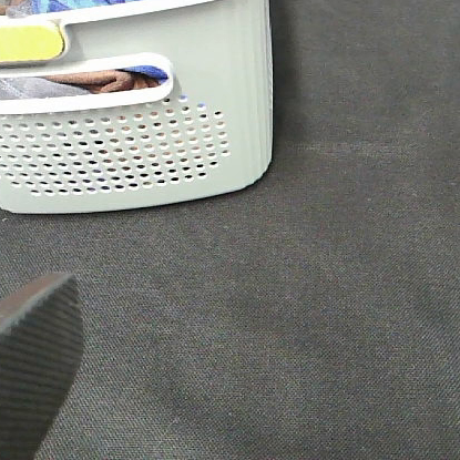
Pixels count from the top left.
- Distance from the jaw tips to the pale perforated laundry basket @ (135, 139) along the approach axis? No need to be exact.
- Around 0.25 m to go.
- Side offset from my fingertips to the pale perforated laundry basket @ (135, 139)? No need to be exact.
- Maybe 0.11 m to the left.
